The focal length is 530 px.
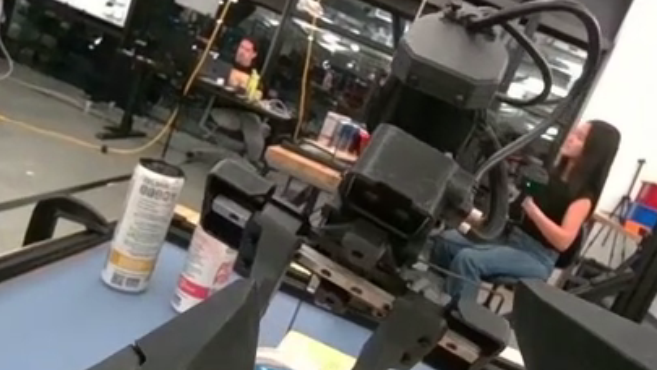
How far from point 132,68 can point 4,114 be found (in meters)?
0.976

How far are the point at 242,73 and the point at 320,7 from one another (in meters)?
0.947

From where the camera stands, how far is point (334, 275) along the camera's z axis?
0.929ft

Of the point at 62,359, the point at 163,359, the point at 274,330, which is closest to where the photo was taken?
the point at 163,359

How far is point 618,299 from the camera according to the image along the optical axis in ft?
2.375

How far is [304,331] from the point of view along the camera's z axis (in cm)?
68.5

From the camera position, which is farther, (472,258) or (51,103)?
(51,103)

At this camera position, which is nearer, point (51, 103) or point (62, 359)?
point (62, 359)

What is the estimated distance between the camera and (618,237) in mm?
3986

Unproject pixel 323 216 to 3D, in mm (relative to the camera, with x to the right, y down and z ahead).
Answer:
(-3, 17, 287)

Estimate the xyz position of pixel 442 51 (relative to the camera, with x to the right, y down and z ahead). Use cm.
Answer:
(6.1, -7.2, 28.6)

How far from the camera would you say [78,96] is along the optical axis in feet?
14.841

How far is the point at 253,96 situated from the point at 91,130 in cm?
143.6

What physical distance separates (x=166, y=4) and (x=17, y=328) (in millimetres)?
3944

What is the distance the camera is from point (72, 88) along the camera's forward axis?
4.523m

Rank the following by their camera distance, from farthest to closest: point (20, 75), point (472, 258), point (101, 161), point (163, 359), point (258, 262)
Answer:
point (20, 75)
point (101, 161)
point (472, 258)
point (258, 262)
point (163, 359)

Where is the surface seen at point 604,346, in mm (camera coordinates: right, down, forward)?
(40, 24, 74)

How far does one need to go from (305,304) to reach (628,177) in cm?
449.2

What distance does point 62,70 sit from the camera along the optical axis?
177.33 inches

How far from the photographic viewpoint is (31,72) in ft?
14.868

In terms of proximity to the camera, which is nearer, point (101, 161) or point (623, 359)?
point (623, 359)

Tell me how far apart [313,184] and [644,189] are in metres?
3.528

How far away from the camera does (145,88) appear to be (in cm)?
415.4
